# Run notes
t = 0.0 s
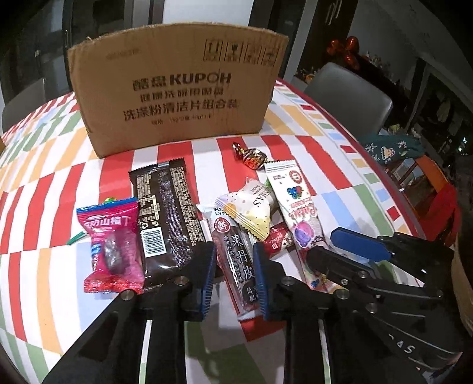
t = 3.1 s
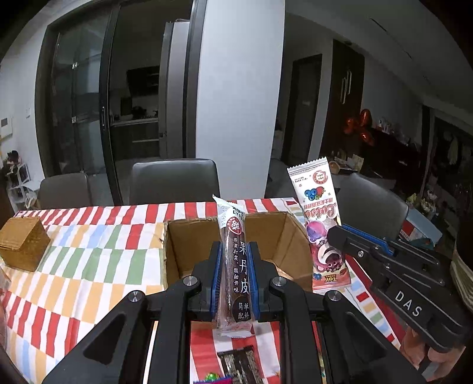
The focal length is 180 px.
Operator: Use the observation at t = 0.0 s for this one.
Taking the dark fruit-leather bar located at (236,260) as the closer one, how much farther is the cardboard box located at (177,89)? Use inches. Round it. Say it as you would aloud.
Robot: one inch
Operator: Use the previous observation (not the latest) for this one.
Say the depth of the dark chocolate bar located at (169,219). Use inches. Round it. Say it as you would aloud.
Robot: six inches
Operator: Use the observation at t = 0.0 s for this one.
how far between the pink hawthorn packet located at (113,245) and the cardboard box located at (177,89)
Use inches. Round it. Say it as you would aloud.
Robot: six inches
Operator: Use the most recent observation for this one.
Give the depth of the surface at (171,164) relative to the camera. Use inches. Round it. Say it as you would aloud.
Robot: twenty-eight inches
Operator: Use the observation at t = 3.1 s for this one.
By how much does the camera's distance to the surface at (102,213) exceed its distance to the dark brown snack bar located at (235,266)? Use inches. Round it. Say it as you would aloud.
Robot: sixteen inches
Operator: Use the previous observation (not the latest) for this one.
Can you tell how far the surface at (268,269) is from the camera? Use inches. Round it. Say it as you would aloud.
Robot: four inches
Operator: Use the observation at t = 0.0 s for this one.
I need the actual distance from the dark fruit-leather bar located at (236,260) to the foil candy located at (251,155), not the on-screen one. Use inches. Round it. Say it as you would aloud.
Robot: five inches
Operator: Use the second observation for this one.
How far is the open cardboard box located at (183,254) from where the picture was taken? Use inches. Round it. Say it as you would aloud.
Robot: fourteen inches
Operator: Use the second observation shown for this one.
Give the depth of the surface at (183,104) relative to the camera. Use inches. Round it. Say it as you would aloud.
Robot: forty-seven inches
